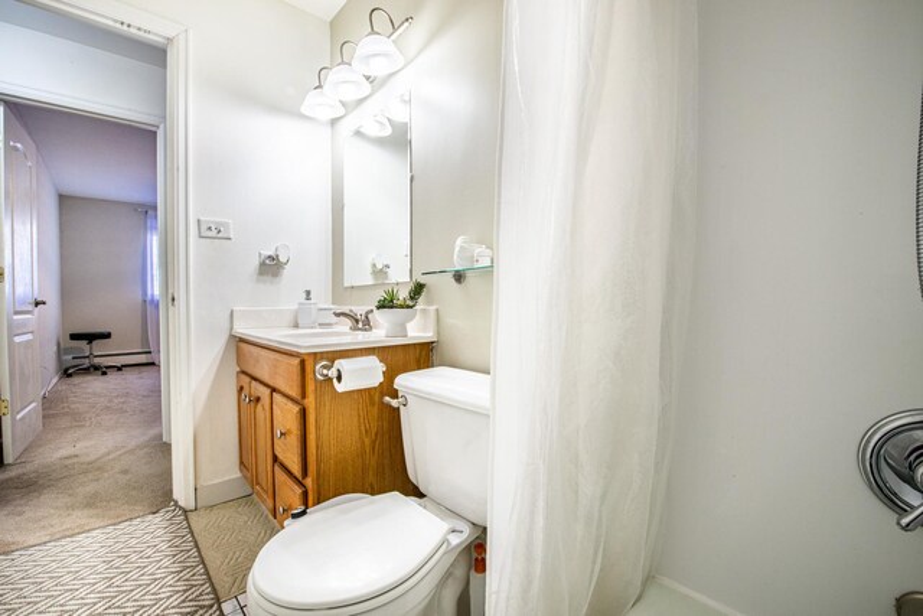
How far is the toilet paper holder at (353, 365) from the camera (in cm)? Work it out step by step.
Edges: (315, 371), (384, 364)
Real size: about 21.1 cm
Size in pixels = sqrt((384 - 315)^2 + (371 - 364)^2) = 69 px
Focal length: about 370 px
Depth = focal length * real size / size in pixels = 370 * 21.1 / 69 = 113.1 cm
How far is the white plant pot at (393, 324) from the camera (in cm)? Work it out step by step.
Edges: (374, 312), (416, 312)
Real size: about 15.8 cm
Size in pixels = 416 - 374 = 42 px
Depth = focal length * real size / size in pixels = 370 * 15.8 / 42 = 139.2 cm
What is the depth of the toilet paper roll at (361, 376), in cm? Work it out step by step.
Edges: (331, 376), (385, 370)
Real size: about 16.2 cm
Size in pixels = sqrt((385 - 331)^2 + (376 - 370)^2) = 54 px
Depth = focal length * real size / size in pixels = 370 * 16.2 / 54 = 111.0 cm
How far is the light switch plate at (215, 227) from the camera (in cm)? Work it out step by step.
Edges: (197, 228), (232, 230)
Real size: about 16.6 cm
Size in pixels = sqrt((232 - 197)^2 + (230 - 228)^2) = 35 px
Depth = focal length * real size / size in pixels = 370 * 16.6 / 35 = 175.5 cm
